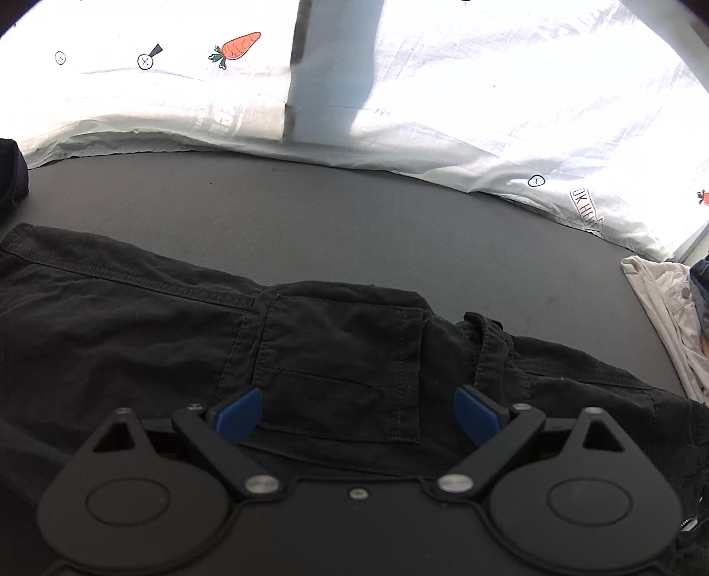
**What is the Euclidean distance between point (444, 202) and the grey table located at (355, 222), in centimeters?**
Roughly 12.6 centimeters.

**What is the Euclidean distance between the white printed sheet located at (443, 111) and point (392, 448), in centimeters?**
Roughly 36.3 centimeters.

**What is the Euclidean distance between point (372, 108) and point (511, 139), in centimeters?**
Roughly 18.3 centimeters.

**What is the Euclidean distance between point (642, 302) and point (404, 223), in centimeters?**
Roughly 38.2 centimeters.

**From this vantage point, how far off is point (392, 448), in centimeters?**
It's 17.8 centimeters away.

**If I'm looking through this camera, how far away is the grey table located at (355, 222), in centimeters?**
Somewhere near 32.0 centimeters.

